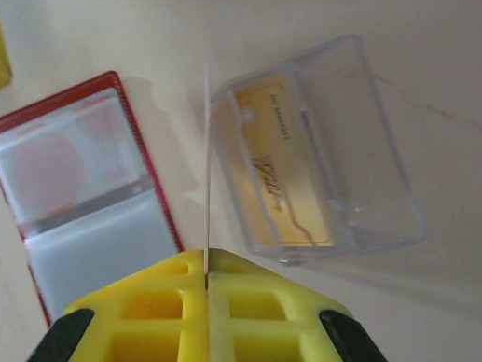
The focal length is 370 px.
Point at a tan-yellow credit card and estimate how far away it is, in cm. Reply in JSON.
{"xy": [291, 185], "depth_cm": 19.4}
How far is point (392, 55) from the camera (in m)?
0.231
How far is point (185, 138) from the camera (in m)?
0.242
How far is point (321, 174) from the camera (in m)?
0.188
